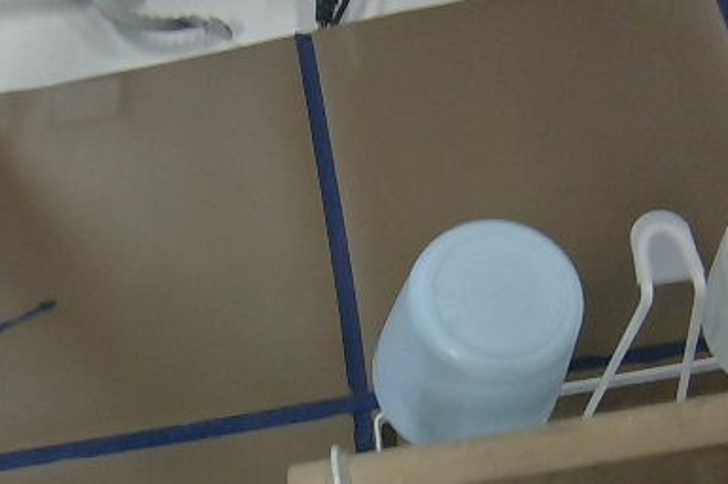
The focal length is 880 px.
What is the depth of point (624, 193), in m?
0.46
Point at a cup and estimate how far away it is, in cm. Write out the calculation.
Pixel: (481, 329)
Edge pixels: (391, 308), (565, 366)
Size in the image = sqrt((565 - 391)^2 + (366 - 308)^2) = 183 px
Physical size: about 6.1 cm
Distance from the camera = focal length * physical size / size in the image = 880 * 6.1 / 183 = 29.3 cm
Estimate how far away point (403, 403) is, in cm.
32.0
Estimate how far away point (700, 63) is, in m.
0.48
